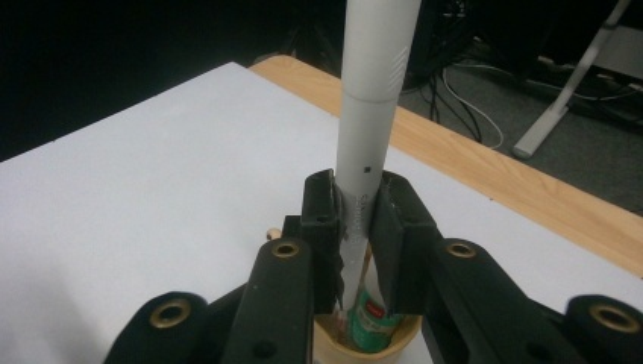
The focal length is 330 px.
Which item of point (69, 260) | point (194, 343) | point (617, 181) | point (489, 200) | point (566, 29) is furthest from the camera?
point (566, 29)

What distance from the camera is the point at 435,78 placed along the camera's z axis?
1.650 metres

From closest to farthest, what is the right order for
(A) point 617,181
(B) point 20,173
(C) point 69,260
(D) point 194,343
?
1. (D) point 194,343
2. (C) point 69,260
3. (B) point 20,173
4. (A) point 617,181

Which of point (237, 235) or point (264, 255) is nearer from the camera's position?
point (264, 255)

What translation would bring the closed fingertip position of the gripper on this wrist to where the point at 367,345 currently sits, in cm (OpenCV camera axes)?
(1.5, 7.8, 5.7)

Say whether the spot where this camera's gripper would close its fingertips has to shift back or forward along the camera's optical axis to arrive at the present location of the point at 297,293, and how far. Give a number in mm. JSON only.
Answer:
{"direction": "back", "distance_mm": 54}

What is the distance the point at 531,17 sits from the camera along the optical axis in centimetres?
135.3

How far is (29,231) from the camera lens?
285mm

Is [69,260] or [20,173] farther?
[20,173]

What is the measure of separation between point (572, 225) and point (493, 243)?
0.334ft

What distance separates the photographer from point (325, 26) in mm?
1442

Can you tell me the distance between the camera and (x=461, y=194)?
315 mm

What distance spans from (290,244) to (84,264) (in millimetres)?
270

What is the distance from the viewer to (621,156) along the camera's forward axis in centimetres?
127.8

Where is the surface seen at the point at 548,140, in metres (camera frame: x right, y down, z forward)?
(0.936, -0.171, 1.350)

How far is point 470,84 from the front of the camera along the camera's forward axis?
162.3 cm

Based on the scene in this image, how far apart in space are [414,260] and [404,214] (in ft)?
0.036

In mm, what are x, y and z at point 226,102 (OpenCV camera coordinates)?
(-120, -101, 419)

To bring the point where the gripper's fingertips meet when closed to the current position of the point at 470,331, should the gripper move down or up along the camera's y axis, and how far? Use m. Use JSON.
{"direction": "down", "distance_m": 0.018}

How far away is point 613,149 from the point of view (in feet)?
4.299

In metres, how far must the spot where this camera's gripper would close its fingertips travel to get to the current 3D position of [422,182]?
0.232

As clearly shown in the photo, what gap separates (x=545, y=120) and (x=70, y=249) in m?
1.626

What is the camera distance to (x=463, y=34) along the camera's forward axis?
5.554 ft

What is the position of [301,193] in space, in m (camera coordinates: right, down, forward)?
(-0.019, 0.011, 0.316)

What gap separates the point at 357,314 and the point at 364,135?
0.125 m

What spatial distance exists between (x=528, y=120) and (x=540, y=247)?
139.8cm

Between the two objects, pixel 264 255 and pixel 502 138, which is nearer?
pixel 264 255
